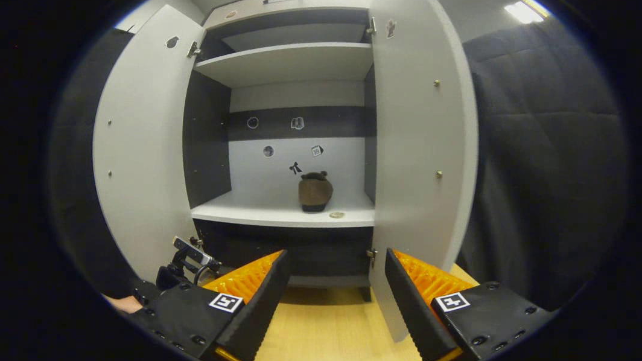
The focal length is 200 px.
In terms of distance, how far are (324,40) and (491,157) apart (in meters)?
0.923

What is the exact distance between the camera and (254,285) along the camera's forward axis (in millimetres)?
94

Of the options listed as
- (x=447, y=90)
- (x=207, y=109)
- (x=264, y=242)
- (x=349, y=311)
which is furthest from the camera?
(x=264, y=242)

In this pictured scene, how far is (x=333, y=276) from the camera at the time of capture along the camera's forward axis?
43.6 cm

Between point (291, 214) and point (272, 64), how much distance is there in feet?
1.531

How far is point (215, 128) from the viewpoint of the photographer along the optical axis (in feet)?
1.801

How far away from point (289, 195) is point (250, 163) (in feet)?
0.672

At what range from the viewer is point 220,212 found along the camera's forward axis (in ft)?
1.450

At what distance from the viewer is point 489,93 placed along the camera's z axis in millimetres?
565

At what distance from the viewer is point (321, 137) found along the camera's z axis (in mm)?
640

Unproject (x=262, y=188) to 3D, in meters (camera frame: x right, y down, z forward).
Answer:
(-0.216, 0.035, 0.679)

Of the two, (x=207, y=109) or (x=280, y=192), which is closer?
(x=207, y=109)

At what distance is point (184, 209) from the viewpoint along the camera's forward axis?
0.388 metres

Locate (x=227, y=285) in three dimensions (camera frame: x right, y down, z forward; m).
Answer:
(-0.058, 0.072, 0.089)

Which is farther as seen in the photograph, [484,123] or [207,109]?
[484,123]

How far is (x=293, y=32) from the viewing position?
445mm

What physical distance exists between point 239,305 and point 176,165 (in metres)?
0.446

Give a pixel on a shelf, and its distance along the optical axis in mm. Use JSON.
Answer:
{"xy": [252, 213], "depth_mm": 448}
